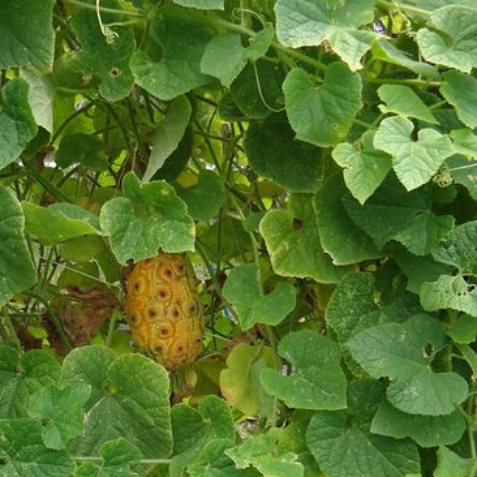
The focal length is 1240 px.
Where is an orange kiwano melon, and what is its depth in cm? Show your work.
Location: (164, 309)
Endpoints: (155, 256), (175, 370)
Apparent size = √((175 - 155)² + (370 - 256)²) = 116 px
Actual size ≈ 11.7 cm
Distance from the camera = focal length · actual size / apparent size = 1240 · 11.7 / 116 = 125.1 cm
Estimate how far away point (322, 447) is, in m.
1.193
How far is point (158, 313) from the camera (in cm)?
124.3
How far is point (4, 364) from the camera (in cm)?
123.4
